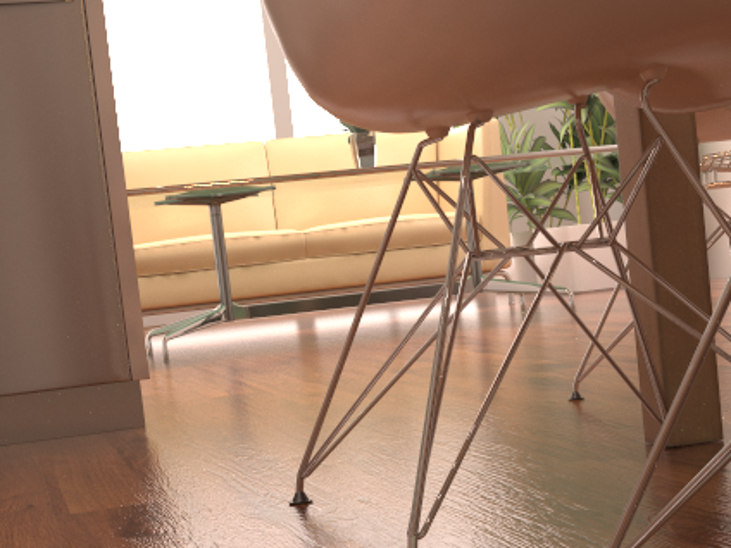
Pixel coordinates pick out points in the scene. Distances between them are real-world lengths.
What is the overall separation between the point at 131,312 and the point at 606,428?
109 centimetres

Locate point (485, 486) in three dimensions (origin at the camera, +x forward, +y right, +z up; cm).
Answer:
(176, 14, -25)

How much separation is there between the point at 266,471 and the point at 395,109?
30.0 inches

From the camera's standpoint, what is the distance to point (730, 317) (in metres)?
4.19

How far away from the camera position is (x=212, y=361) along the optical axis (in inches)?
188

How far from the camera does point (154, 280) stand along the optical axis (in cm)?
616

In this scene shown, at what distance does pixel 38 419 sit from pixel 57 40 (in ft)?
2.31

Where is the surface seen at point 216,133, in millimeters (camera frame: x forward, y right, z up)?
(8094, -779, 730)

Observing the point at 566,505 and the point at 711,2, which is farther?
the point at 566,505

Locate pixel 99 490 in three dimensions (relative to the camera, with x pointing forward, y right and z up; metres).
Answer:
(2.09, -0.37, -0.30)

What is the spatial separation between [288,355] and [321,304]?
825 millimetres

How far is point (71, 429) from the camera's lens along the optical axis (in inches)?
113

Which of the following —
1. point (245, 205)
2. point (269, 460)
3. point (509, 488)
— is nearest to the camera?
point (509, 488)

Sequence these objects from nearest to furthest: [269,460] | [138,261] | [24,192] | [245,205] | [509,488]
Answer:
[509,488] < [269,460] < [24,192] < [138,261] < [245,205]

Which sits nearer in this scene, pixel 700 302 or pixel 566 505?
pixel 566 505

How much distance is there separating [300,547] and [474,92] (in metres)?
0.48

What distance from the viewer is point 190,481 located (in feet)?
6.81

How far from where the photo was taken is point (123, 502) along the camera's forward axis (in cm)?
195

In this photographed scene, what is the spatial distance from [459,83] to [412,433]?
1009 millimetres

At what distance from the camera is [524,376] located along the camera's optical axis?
310cm

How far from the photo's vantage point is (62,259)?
286 centimetres

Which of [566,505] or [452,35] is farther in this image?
[566,505]

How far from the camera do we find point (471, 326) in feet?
16.9
